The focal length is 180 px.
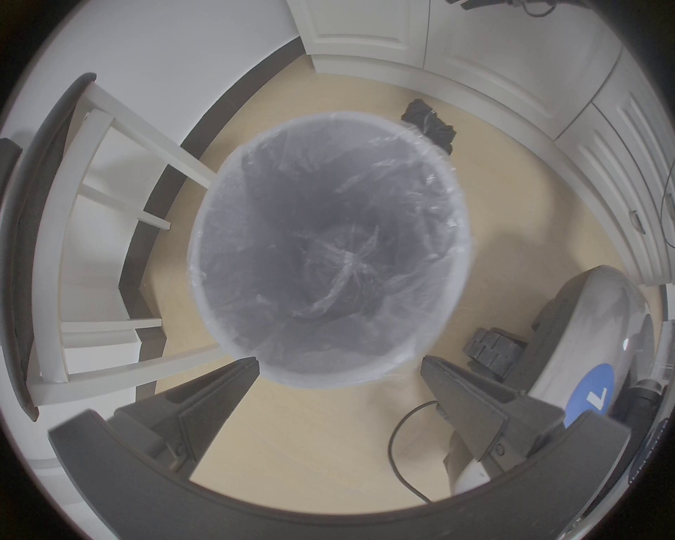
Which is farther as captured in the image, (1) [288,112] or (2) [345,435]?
(1) [288,112]

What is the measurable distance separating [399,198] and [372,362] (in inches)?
5.83

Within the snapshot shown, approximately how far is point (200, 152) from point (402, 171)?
74.2cm

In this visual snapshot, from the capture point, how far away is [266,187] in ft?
0.563

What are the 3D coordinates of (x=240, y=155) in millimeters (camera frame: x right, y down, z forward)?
(-93, -110, 144)

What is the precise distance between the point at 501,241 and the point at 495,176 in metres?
0.168

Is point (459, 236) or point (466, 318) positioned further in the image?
point (466, 318)

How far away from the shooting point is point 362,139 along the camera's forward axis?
13.6cm

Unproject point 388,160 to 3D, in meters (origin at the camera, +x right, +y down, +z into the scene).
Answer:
(0.044, -0.096, 0.141)

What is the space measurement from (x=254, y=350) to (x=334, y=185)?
18.5 centimetres

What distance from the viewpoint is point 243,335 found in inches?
5.54

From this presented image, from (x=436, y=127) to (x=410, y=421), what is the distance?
21.07 inches

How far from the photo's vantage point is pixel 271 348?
0.142 m

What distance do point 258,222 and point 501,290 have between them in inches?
17.84

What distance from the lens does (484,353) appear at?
210 mm

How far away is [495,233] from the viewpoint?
31.2 centimetres

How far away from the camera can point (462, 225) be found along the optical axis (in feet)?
0.346

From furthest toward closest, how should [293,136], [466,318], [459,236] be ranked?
1. [466,318]
2. [293,136]
3. [459,236]

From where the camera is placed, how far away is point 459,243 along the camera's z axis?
10.6cm

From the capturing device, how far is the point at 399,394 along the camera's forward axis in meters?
0.310

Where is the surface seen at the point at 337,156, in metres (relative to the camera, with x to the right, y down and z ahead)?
(0.001, -0.110, 0.158)

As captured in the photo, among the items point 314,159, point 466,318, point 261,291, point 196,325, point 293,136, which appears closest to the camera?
point 293,136

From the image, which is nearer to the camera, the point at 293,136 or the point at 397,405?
the point at 293,136
